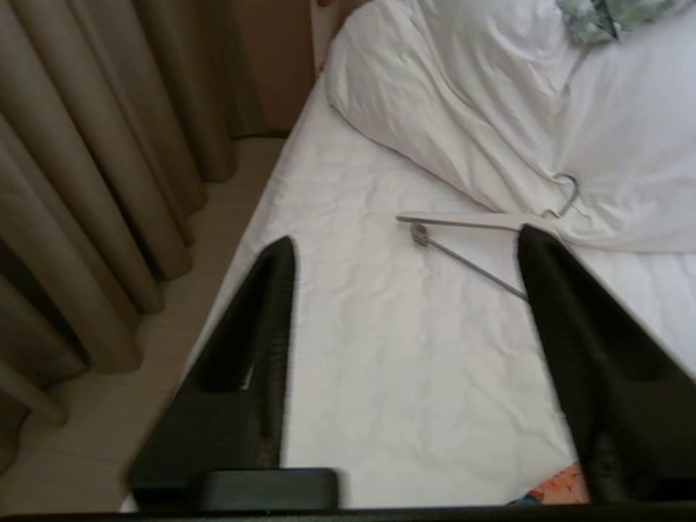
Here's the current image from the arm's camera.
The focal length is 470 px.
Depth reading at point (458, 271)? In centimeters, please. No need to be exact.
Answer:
83 centimetres
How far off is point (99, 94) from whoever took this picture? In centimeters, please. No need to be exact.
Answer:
118 centimetres
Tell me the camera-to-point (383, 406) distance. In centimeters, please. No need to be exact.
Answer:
67 centimetres
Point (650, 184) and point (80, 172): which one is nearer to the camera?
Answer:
Point (650, 184)
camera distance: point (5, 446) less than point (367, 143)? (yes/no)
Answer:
No
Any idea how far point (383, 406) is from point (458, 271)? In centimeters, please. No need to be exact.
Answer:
29 centimetres
